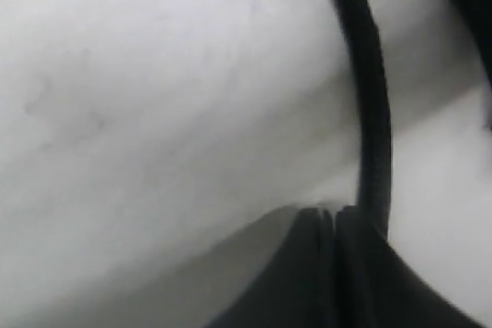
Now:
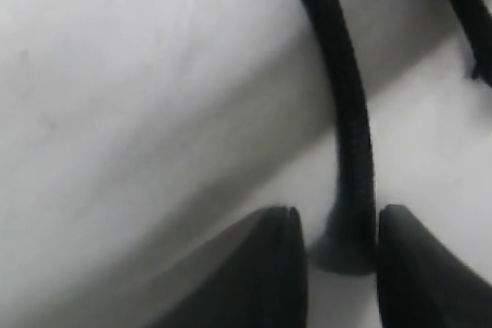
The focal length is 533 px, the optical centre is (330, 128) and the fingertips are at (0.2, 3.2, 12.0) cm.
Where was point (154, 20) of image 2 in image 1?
[208, 37]
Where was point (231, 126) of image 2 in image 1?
[265, 146]
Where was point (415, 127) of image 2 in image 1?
[433, 169]
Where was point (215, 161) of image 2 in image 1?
[247, 176]
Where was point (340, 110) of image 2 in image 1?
[366, 143]
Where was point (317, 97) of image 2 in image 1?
[346, 130]
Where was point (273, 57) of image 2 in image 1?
[311, 86]
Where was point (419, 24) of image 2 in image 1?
[449, 73]
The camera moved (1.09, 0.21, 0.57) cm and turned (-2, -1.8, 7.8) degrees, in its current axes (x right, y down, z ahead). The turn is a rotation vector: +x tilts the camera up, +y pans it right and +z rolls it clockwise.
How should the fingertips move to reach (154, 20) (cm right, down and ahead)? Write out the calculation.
In image 1: (208, 37)
Lens distortion: small
Corrected for the turn = (208, 37) rotated by (2, 1.8, -7.8) degrees = (212, 35)
Shift in x = 212 − 154 = 58 px
Pixels from centre = 212 − 330 = -118 px
Depth = (focal length × move right − pixels from centre × move ahead) ÷ shift = (533 × 1.09 − (-118) × 0.57) ÷ 58 = (580.97 − (-67.26)) ÷ 58 = 648.23 ÷ 58 = 11.2 cm
Right of the camera = (x − centre x) × depth ÷ focal length = (154 − 330) × 11.2 ÷ 533 = -3.7 cm
Down from the camera = (y − centre y) × depth ÷ focal length = (20 − 128) × 11.2 ÷ 533 = -2.3 cm
From the fingertips = (right, down, depth) − fingertips = (-3.7, -2.3, 11.2) − (0.2, 3.2, 12.0) = (-3.9, -5.5, -0.8) cm
Between the fingers? no
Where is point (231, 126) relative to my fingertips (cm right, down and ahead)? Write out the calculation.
In image 1: (265, 146)
Lens distortion: small
Corrected for the turn = (265, 146) rotated by (2, 1.8, -7.8) degrees = (284, 135)
Shift in x = 284 − 231 = 53 px
Pixels from centre = 284 − 330 = -46 px
Depth = (focal length × move right − pixels from centre × move ahead) ÷ shift = (533 × 1.09 − (-46) × 0.57) ÷ 53 = (580.97 − (-26.22)) ÷ 53 = 607.19 ÷ 53 = 11.5 cm
Right of the camera = (x − centre x) × depth ÷ focal length = (231 − 330) × 11.5 ÷ 533 = -2.1 cm
Down from the camera = (y − centre y) × depth ÷ focal length = (126 − 128) × 11.5 ÷ 533 = 0.0 cm
From the fingertips = (right, down, depth) − fingertips = (-2.1, 0.0, 11.5) − (0.2, 3.2, 12.0) = (-2.3, -3.2, -0.5) cm
Between the fingers? no
